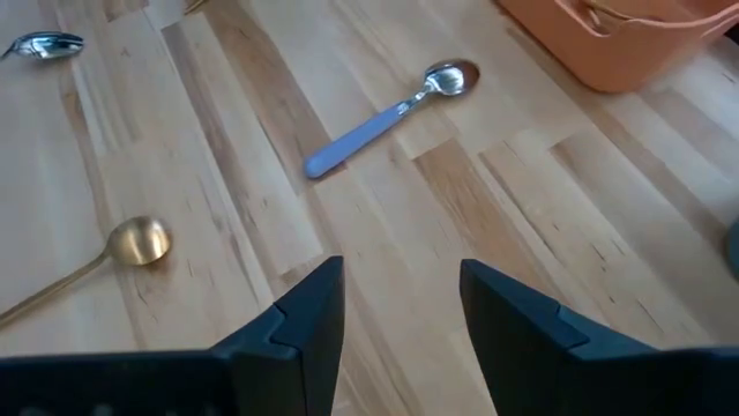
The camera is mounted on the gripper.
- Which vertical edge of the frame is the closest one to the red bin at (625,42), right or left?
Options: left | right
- right
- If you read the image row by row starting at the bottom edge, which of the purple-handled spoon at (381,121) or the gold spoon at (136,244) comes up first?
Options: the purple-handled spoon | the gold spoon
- the gold spoon
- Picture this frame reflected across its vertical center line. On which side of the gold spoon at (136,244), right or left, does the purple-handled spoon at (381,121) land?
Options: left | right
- left
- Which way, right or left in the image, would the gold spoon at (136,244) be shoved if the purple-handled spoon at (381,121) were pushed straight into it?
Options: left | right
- left
